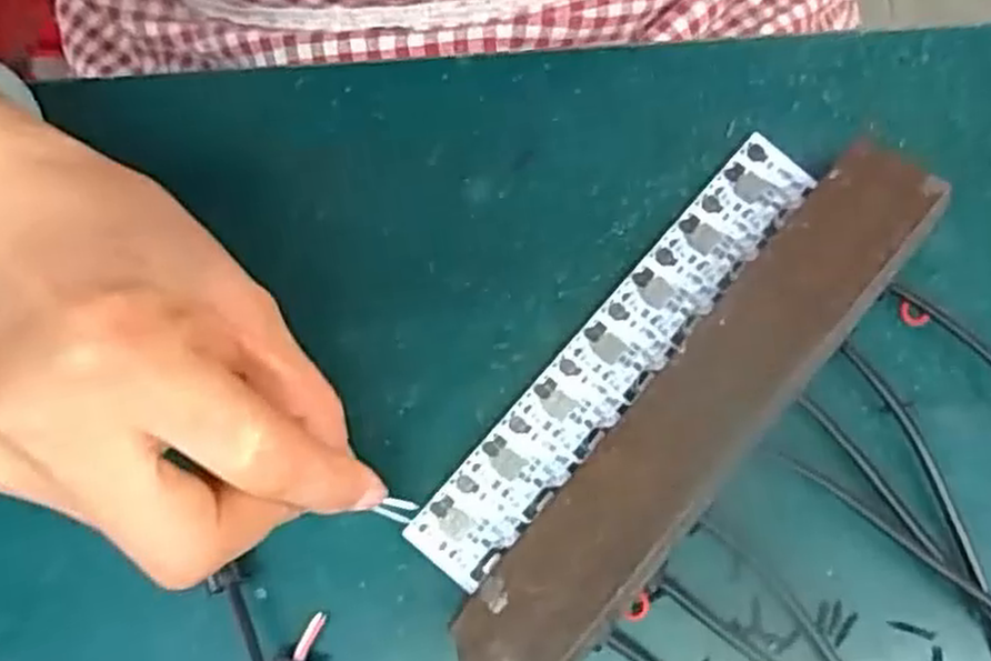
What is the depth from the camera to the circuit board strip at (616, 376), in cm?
27.7
